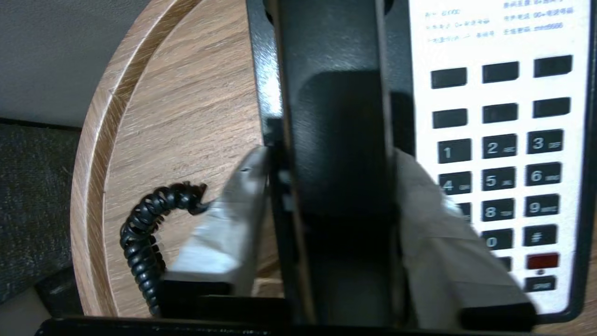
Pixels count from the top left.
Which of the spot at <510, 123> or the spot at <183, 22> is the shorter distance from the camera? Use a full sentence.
In this photo, of the spot at <510, 123> and the spot at <183, 22>, the one closer to the camera is the spot at <510, 123>.
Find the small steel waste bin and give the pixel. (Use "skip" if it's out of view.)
skip
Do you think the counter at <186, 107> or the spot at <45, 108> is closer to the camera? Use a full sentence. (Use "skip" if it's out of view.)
Looking at the counter at <186, 107> and the spot at <45, 108>, what sits nearer the lens is the counter at <186, 107>.
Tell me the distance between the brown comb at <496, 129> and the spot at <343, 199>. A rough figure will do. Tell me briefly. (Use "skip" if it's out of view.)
skip
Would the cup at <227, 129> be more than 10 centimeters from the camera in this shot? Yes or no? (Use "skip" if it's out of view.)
skip
